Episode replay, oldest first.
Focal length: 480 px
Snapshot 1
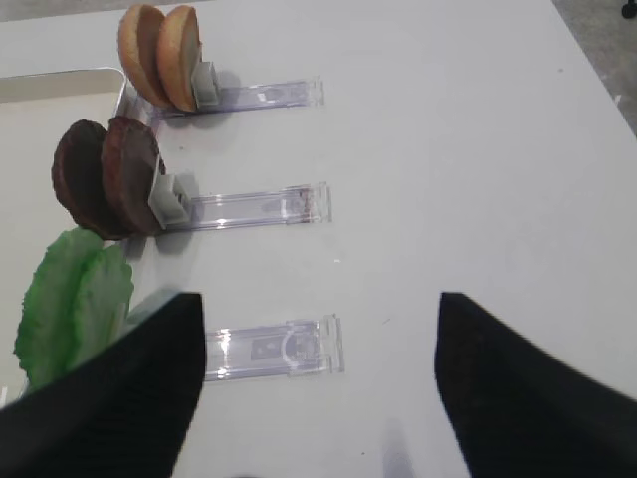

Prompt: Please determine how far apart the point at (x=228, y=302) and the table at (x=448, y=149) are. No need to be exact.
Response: About 235 mm

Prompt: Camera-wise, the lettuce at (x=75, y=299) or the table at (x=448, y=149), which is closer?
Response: The lettuce

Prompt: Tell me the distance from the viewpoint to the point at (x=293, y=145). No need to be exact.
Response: About 457 mm

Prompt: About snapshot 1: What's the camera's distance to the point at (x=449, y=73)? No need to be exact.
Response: About 504 mm

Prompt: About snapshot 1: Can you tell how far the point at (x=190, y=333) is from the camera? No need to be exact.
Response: About 109 mm

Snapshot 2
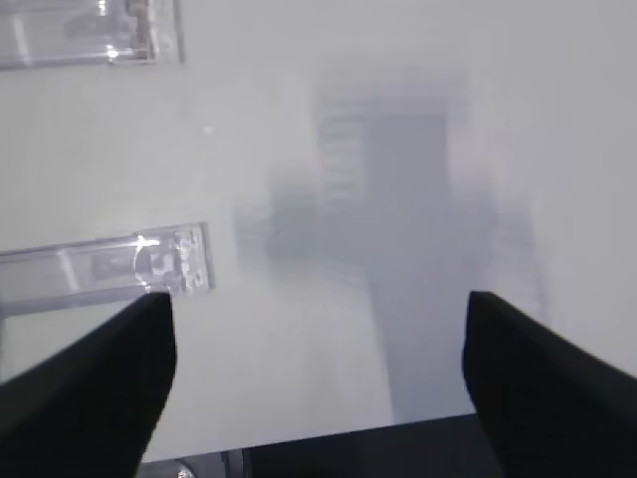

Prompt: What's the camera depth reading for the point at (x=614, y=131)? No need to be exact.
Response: About 288 mm

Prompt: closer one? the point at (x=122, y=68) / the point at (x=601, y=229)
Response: The point at (x=122, y=68)

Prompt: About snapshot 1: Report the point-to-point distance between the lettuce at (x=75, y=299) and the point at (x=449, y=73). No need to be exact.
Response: About 410 mm

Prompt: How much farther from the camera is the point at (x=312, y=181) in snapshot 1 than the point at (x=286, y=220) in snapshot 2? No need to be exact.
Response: 156 mm

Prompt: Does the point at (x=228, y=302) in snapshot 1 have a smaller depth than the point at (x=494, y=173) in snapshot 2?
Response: No

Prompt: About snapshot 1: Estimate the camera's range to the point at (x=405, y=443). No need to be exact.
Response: About 295 mm

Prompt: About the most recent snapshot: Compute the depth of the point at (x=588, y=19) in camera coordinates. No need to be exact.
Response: About 277 mm

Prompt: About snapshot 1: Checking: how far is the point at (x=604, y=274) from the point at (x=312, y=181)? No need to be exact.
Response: About 237 mm

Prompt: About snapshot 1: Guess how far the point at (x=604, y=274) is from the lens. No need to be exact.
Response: About 353 mm

